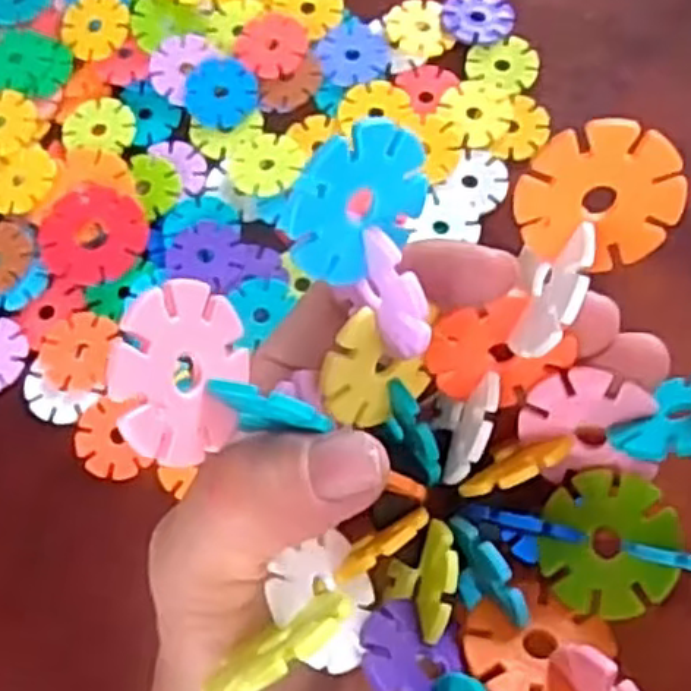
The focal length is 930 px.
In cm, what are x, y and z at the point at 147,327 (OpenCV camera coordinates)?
(-3.3, -0.3, 15.7)

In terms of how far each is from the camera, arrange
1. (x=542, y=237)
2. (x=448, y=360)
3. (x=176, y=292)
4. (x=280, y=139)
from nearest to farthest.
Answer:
(x=176, y=292) → (x=542, y=237) → (x=448, y=360) → (x=280, y=139)

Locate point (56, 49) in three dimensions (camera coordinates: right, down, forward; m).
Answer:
(-0.127, -0.131, 0.410)

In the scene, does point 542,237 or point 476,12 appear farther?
point 476,12

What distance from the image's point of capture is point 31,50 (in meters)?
0.409

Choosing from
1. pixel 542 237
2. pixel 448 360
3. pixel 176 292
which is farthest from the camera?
pixel 448 360

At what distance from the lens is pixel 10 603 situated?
0.338 meters

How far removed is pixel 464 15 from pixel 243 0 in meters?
0.099

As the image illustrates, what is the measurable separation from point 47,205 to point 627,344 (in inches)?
10.50

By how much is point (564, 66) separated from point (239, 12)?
0.146 metres

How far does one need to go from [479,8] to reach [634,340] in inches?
10.17

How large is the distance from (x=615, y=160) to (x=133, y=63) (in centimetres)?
28.7

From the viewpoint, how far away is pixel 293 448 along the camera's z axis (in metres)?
0.171

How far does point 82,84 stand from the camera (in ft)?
1.337

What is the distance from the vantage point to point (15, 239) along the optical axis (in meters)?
0.379

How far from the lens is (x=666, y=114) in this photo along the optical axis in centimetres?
38.4

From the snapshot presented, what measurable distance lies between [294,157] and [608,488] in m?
0.226

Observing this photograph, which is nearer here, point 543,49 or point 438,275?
point 438,275

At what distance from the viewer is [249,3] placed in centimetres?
41.6

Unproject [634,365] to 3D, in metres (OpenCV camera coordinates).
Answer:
(0.063, 0.004, 0.200)

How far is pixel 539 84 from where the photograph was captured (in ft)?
1.310

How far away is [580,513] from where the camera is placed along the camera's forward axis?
210 millimetres

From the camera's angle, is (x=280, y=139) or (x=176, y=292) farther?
(x=280, y=139)
